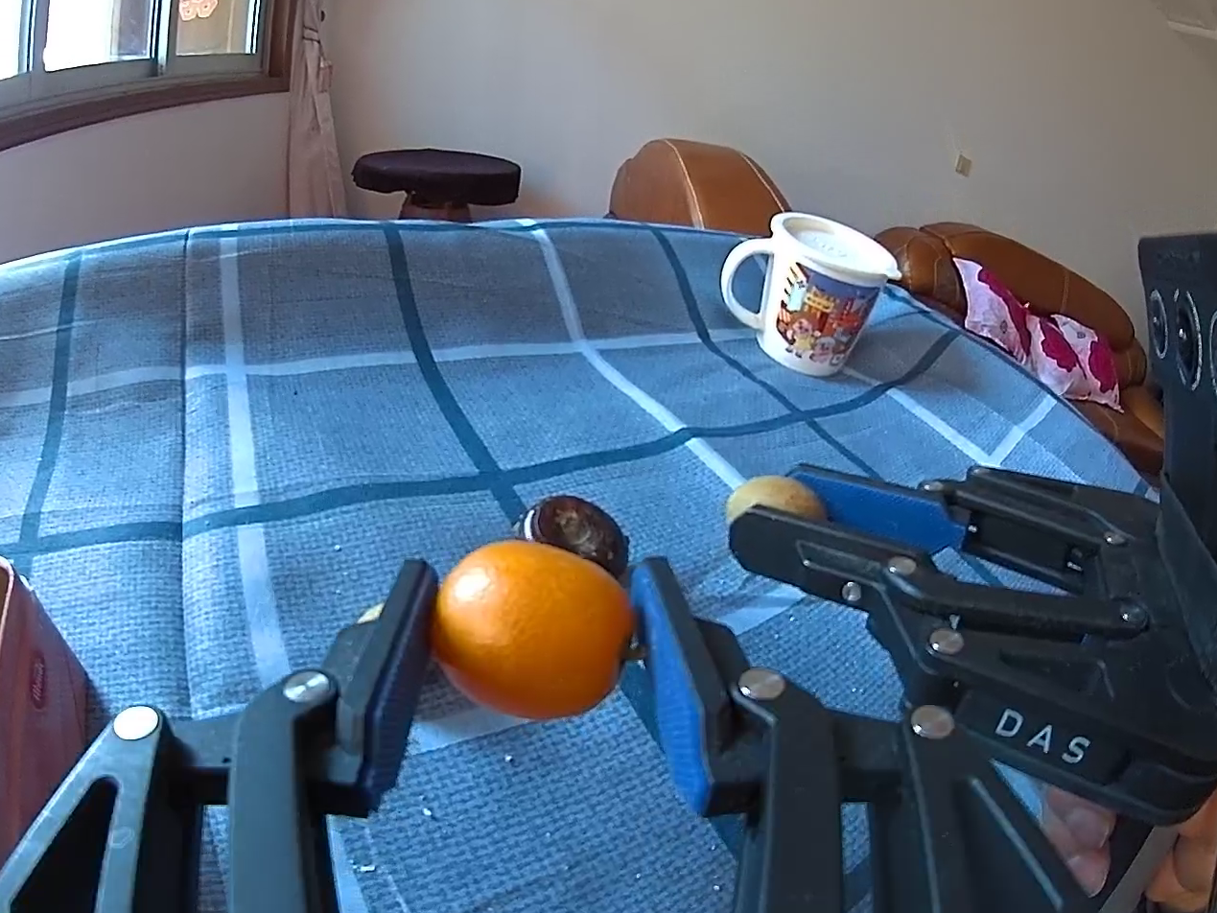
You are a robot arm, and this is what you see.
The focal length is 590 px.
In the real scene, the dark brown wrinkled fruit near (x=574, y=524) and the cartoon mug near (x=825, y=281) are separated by 26.7 cm, point to point.
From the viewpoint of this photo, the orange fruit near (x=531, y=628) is 9.9 cm away.
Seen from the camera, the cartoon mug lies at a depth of 34.9 cm.
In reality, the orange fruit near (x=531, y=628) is 3.6 cm wide.
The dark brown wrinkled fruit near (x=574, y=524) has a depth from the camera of 20.1 cm.
